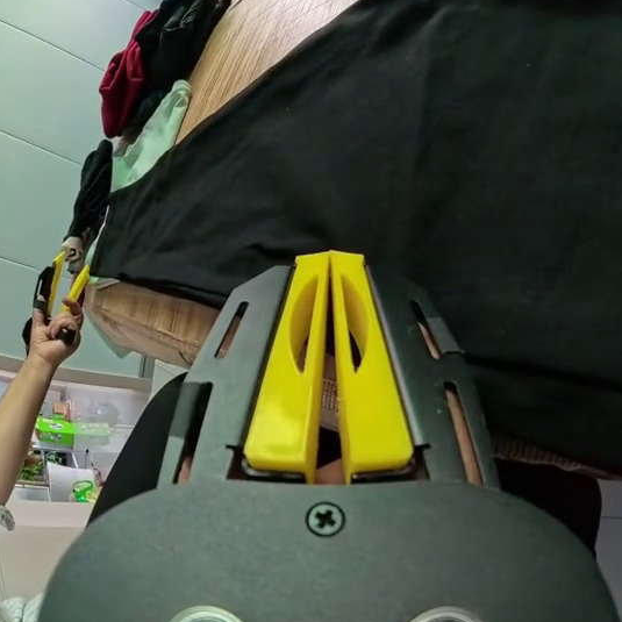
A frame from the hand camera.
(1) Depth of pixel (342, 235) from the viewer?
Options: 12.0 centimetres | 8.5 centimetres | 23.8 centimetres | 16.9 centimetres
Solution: 16.9 centimetres
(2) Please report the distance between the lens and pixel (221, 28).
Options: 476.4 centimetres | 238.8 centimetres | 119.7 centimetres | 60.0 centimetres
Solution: 60.0 centimetres
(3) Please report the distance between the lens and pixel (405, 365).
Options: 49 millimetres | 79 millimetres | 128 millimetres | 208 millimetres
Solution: 79 millimetres
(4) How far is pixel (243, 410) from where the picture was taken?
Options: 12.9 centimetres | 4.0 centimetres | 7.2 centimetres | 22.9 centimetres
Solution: 7.2 centimetres
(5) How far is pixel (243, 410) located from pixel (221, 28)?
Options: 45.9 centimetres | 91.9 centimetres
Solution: 91.9 centimetres
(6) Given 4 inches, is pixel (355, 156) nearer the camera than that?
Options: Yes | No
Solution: No
